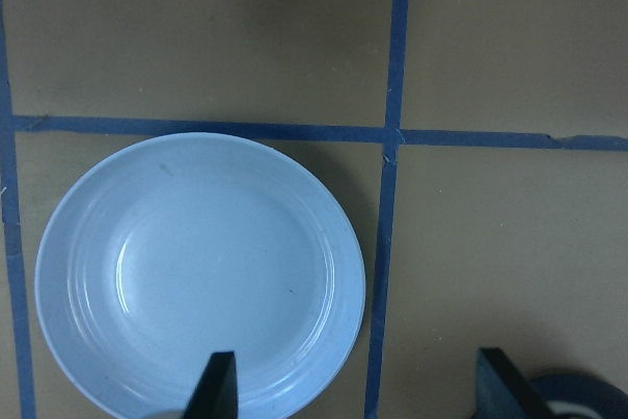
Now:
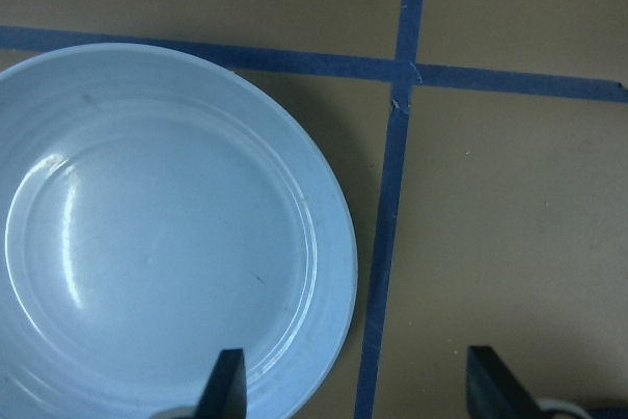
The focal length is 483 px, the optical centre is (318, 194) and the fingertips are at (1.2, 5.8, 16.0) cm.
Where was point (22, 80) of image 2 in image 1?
[120, 160]
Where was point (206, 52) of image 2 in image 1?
[247, 130]
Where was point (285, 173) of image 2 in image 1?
[309, 213]
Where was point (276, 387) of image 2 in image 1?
[308, 371]
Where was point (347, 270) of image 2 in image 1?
[357, 282]
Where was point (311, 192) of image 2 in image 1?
[328, 226]
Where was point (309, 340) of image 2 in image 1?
[331, 335]
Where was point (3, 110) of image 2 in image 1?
[104, 180]
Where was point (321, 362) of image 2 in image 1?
[341, 350]
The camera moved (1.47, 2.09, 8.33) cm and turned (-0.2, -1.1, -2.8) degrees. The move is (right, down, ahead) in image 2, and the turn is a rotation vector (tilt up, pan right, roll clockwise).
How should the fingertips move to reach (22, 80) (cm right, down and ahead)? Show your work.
Same point in image 1: (120, 160)
Lens distortion: small
Corrected for the turn = (120, 160) rotated by (0.2, 1.1, 2.8) degrees = (133, 149)
Parallax in x = 133 − 22 = 111 px
Pixels from centre = 133 − 318 = -185 px
Depth = (focal length × move right − pixels from centre × move ahead) ÷ parallax = (483 × 1.47 − (-185) × 8.33) ÷ 111 = (710.01 − (-1541.05)) ÷ 111 = 2251.06 ÷ 111 = 20.3 cm
Right of the camera = (x − centre x) × depth ÷ focal length = (22 − 318) × 20.3 ÷ 483 = -12.4 cm
Down from the camera = (y − centre y) × depth ÷ focal length = (80 − 194) × 20.3 ÷ 483 = -4.8 cm
Offset = (right, down, depth) − fingertips = (-12.4, -4.8, 20.3) − (1.2, 5.8, 16.0) = (-13.6, -10.6, 4.3) cm
Between the fingers? no
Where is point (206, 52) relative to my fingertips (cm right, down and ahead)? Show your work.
Same point in image 1: (247, 130)
Lens distortion: small
Corrected for the turn = (247, 130) rotated by (0.2, 1.1, 2.8) degrees = (260, 125)
Parallax in y = 125 − 52 = 73 px
Pixels from centre = 125 − 194 = -69 px
Depth = (focal length × move down − pixels from centre × move ahead) ÷ parallax = (483 × 2.09 − (-69) × 8.33) ÷ 73 = (1009.47 − (-574.77)) ÷ 73 = 1584.24 ÷ 73 = 21.7 cm
Right of the camera = (x − centre x) × depth ÷ focal length = (206 − 318) × 21.7 ÷ 483 = -5.0 cm
Down from the camera = (y − centre y) × depth ÷ focal length = (52 − 194) × 21.7 ÷ 483 = -6.4 cm
Offset = (right, down, depth) − fingertips = (-5.0, -6.4, 21.7) − (1.2, 5.8, 16.0) = (-6.2, -12.2, 5.7) cm
Between the fingers? no
